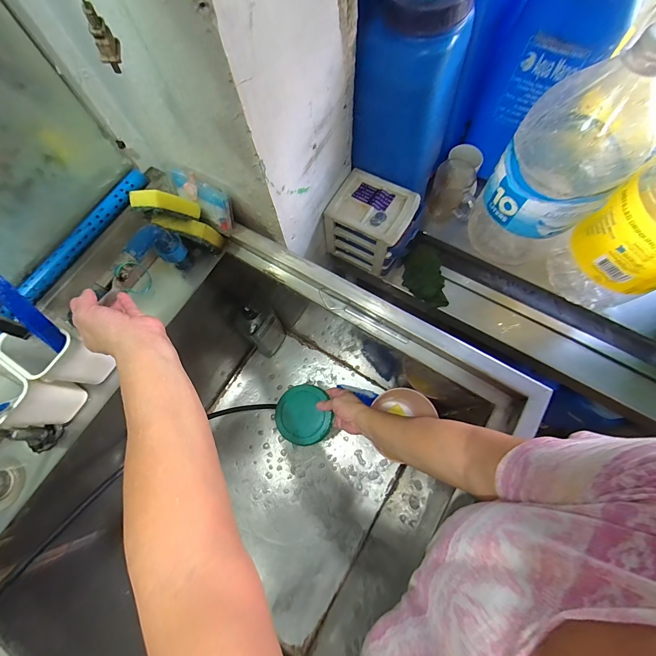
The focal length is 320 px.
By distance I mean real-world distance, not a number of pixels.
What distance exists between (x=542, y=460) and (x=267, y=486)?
27.53 inches

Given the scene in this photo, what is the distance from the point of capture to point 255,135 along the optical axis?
1.212 ft

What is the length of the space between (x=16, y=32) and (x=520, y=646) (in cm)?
68.9

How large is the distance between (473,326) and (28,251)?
33.48 inches

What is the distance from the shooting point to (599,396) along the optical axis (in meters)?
0.723

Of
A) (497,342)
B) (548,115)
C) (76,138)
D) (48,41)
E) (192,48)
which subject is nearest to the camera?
(192,48)

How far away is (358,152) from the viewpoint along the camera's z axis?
2.257 ft

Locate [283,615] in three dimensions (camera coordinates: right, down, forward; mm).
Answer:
(-104, 672, 739)

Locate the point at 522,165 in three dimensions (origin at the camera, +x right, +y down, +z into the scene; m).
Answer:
(0.338, -0.283, 0.549)

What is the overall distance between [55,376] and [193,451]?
0.963ft

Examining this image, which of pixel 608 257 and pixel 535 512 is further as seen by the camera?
pixel 608 257

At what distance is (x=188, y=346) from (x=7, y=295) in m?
0.478

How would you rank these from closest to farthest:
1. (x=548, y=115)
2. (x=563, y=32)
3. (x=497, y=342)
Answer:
(x=548, y=115) → (x=563, y=32) → (x=497, y=342)

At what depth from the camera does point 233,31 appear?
28.1 cm

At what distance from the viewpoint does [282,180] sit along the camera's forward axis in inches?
18.52

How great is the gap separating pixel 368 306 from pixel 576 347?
56.6cm

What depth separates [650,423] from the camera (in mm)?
700

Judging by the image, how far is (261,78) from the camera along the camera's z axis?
0.338m

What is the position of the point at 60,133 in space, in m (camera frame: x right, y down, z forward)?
(-0.355, -0.258, 0.419)

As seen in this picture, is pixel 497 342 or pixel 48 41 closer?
pixel 48 41

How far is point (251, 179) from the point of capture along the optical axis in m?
0.452

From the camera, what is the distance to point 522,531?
24.2 cm

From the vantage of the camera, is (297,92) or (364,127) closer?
(297,92)
